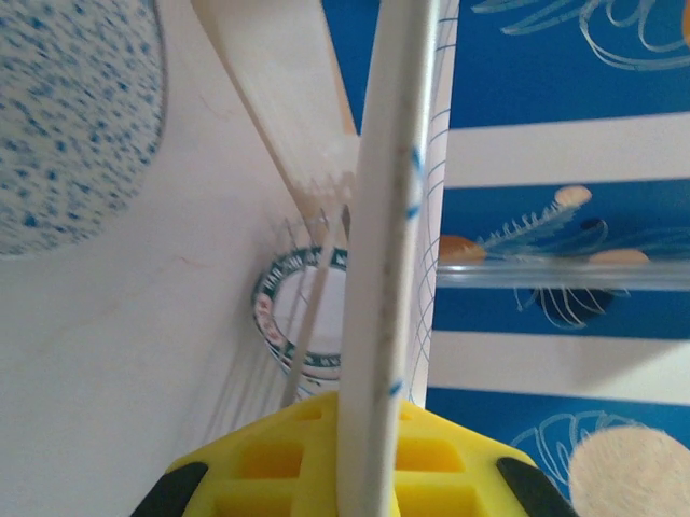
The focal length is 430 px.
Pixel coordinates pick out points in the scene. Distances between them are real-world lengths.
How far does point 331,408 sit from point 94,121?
0.919ft

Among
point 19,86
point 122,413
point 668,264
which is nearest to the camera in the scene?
point 19,86

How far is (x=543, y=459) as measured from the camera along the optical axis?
2.353 ft

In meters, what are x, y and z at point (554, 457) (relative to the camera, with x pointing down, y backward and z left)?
(0.340, -0.716, -0.356)

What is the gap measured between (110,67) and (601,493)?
2.836 feet

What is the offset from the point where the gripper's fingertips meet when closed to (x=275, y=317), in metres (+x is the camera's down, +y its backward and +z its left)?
(0.037, -0.424, 0.087)

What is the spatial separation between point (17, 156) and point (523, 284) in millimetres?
838

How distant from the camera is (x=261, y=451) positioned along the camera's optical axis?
0.233ft

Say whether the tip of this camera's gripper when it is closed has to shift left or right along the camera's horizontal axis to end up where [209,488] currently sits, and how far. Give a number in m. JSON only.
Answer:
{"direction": "left", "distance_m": 0.020}

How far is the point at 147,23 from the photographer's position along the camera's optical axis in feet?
1.045

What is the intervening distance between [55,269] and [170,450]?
207mm

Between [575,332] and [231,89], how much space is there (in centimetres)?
73.1

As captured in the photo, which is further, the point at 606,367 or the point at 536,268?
the point at 536,268

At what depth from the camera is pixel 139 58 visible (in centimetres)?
31.4

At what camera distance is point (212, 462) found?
0.064 meters

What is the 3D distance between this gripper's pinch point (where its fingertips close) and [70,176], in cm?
25.3

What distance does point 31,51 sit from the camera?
9.26 inches

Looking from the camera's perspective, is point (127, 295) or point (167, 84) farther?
point (167, 84)

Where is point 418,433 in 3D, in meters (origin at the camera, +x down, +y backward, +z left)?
(0.030, -0.072, -0.013)

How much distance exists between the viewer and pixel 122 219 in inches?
13.07

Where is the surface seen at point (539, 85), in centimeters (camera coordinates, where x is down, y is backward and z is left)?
(-19.7, -48.0, -22.1)

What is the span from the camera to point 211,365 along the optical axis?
1.501 ft

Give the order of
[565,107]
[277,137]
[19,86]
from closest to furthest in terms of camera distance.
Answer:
[19,86], [565,107], [277,137]

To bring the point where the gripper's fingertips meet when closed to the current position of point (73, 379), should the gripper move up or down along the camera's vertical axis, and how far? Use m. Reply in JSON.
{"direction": "down", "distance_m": 0.049}

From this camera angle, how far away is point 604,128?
0.525 meters

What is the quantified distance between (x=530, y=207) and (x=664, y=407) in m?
0.418

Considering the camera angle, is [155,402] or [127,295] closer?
[127,295]
